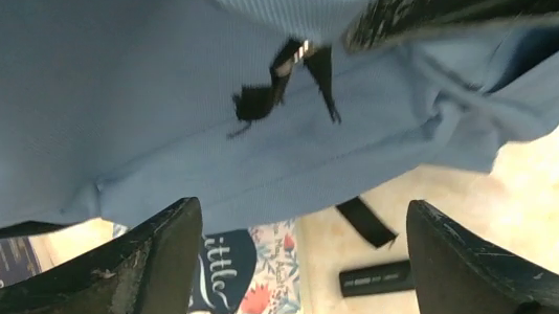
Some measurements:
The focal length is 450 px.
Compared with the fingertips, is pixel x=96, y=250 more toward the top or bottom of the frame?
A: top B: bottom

B

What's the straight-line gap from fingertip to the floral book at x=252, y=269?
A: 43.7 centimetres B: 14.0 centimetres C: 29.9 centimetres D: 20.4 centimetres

C

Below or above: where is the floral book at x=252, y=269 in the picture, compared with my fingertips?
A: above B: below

B

